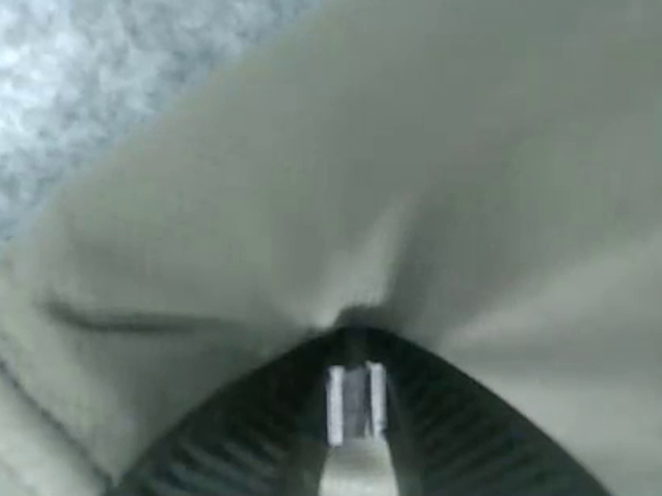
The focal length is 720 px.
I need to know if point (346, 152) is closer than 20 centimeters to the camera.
yes
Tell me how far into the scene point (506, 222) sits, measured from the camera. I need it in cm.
10.2
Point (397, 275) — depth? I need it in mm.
108
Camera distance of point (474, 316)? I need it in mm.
113
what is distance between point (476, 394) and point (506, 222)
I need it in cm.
2.6
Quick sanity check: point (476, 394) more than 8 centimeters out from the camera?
yes
